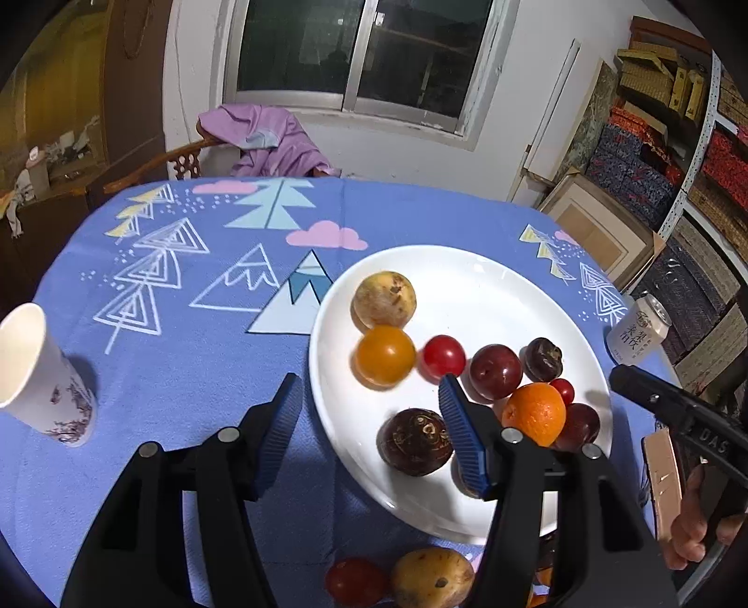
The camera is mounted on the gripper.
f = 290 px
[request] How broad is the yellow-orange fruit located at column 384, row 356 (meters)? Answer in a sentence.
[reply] The yellow-orange fruit located at column 384, row 356 is approximately 0.037 m in width.
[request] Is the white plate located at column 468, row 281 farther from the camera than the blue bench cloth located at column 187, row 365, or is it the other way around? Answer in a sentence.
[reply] Between the white plate located at column 468, row 281 and the blue bench cloth located at column 187, row 365, the object deeper in the scene is the white plate.
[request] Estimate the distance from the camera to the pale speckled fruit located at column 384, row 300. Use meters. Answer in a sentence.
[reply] The estimated depth of the pale speckled fruit located at column 384, row 300 from the camera is 0.194 m.
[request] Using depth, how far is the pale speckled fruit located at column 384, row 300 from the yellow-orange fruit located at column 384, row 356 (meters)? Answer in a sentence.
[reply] As the crow flies, the pale speckled fruit located at column 384, row 300 to the yellow-orange fruit located at column 384, row 356 is 0.042 m.
